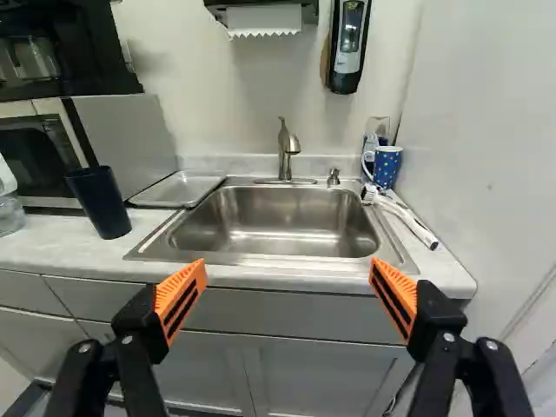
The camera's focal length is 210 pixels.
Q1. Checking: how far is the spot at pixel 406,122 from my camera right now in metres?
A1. 0.693

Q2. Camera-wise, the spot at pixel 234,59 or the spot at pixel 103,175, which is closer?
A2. spot at pixel 103,175

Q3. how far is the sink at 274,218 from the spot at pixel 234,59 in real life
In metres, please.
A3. 0.608

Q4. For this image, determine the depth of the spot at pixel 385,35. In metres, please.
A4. 0.668

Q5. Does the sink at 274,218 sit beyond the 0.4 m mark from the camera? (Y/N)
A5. Y.

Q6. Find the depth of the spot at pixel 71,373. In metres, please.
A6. 0.088

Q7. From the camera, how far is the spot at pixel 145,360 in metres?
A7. 0.095

